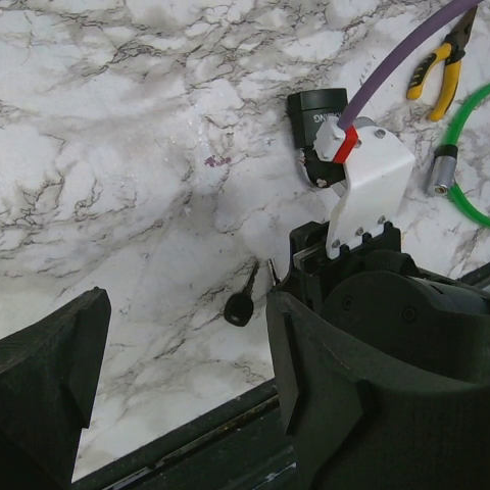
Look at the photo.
Input: If I drag the metal fitting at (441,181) straight away from the key at (239,308), which way does it move in the image, left or right?
A. right
B. left
Output: A
Input: Suppose wrapping paper unrolled sideways across the frame reached the key at (239,308) first and the metal fitting second. Which edge, right or left, did it start at?
A. right
B. left
Output: B
